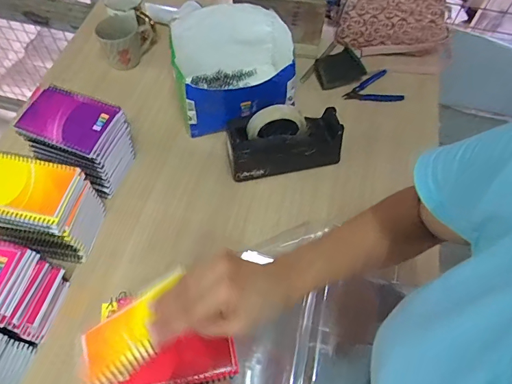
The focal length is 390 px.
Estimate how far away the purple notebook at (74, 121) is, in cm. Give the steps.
Opposite edges: (14, 127), (122, 113)
Real span across the line of sight ≈ 16.4 cm
Span in pixels = √((122 − 14)² + (127 − 113)²) = 109 px
Depth = focal length × real span / span in pixels = 390 × 16.4 / 109 = 58.7 cm
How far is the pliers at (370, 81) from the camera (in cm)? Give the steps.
Opposite edges: (343, 95), (404, 95)
Real span across the line of sight ≈ 13.0 cm
Span in pixels = 404 − 343 = 61 px
Depth = focal length × real span / span in pixels = 390 × 13.0 / 61 = 83.1 cm
